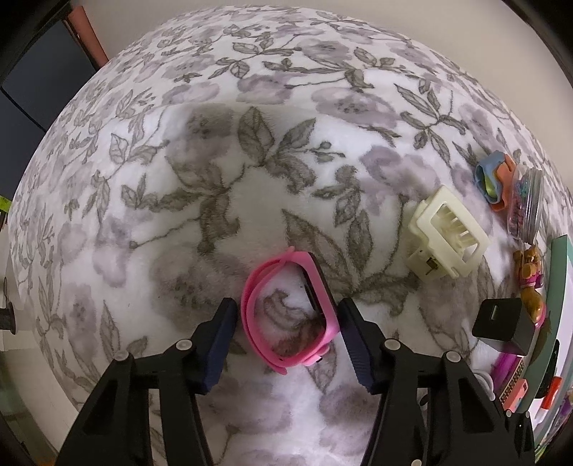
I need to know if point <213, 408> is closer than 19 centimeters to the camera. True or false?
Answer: true
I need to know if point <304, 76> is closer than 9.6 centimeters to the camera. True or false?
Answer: false
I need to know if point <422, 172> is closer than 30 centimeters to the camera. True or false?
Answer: true
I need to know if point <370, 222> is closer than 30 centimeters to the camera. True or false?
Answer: true
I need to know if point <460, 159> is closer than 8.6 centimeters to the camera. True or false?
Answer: false
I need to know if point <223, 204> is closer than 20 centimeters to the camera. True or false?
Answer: true
